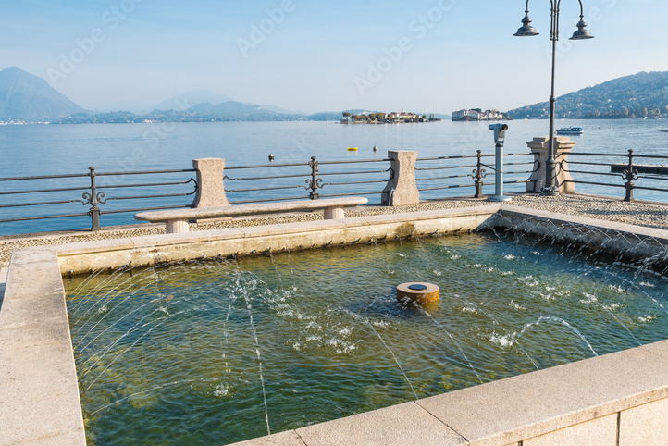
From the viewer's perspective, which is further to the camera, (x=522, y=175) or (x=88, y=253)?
(x=522, y=175)

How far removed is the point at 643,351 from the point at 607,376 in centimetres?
53

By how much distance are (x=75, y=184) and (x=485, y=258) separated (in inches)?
1663

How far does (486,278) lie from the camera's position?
280 inches

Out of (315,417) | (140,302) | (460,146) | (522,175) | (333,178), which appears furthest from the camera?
(460,146)

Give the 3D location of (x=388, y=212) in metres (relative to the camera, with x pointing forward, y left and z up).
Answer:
(11.85, -1.22, 0.25)

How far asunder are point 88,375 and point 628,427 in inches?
162

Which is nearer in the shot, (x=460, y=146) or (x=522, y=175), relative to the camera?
(x=522, y=175)

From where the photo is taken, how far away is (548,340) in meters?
5.10

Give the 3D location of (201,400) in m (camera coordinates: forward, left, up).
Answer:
(4.18, 1.02, -1.35)

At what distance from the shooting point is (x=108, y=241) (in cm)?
753

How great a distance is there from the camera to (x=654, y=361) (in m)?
3.21

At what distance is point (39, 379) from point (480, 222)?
7897 millimetres

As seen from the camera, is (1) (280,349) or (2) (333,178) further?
(2) (333,178)

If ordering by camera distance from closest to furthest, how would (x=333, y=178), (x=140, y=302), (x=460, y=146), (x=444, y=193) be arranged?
(x=140, y=302) < (x=444, y=193) < (x=333, y=178) < (x=460, y=146)

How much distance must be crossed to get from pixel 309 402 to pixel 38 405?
5.98 ft

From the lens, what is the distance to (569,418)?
2.64 meters

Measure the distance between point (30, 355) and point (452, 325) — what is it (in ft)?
12.3

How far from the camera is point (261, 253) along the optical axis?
816 cm

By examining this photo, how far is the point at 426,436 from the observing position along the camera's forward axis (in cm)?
250

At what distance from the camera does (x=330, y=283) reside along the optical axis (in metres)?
6.93

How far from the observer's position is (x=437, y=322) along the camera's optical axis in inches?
220

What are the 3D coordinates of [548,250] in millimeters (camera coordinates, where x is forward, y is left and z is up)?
(8551, -3473, -435)
